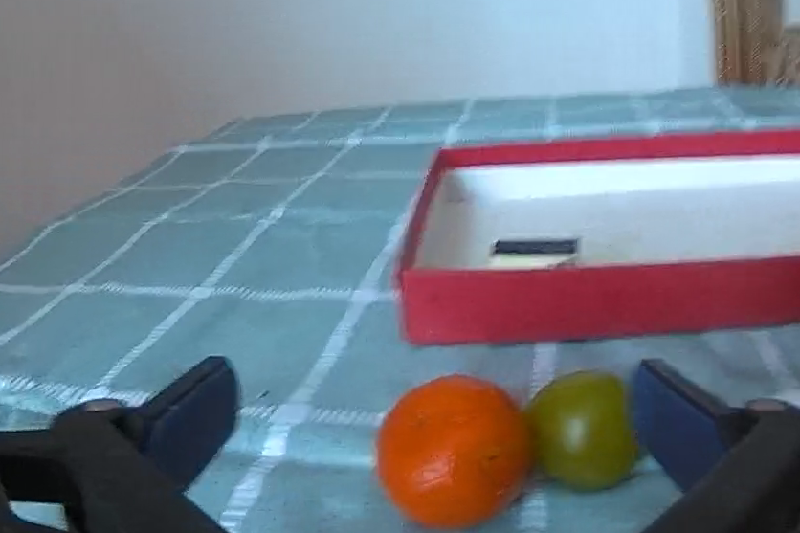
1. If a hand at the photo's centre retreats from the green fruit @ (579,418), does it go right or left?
left
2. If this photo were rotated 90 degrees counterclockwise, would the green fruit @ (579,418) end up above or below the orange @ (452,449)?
above
